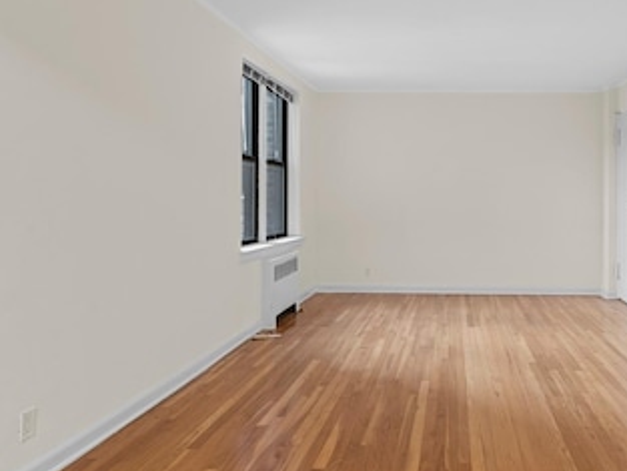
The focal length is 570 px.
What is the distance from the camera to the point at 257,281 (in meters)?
5.13

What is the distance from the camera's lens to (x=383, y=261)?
717 cm

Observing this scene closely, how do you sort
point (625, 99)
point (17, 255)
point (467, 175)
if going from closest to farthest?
point (17, 255) → point (625, 99) → point (467, 175)

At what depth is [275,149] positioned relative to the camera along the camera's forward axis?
20.4 feet

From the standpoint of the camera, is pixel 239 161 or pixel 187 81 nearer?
pixel 187 81

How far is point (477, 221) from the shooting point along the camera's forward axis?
6.84 meters

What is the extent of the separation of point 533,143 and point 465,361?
3592mm

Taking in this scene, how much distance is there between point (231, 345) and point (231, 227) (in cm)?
90

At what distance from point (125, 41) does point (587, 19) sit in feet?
9.94

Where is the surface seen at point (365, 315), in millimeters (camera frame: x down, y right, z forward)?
(803, 563, 5873)

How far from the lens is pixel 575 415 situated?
2944 millimetres

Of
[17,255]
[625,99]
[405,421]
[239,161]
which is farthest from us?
[625,99]

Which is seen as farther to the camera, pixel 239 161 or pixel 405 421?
pixel 239 161

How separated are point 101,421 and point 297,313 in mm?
3159

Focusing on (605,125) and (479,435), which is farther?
(605,125)

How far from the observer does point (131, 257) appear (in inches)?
130

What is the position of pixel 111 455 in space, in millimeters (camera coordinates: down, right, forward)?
(986, -871, 2912)

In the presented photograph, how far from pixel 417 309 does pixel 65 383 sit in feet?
12.8

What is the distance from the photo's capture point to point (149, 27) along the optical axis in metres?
3.37

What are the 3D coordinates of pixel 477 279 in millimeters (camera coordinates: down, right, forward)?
(548, 2053, 6892)

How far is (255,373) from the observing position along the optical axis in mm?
4051

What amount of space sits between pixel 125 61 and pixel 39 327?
1373 mm

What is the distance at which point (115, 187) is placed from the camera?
3136mm
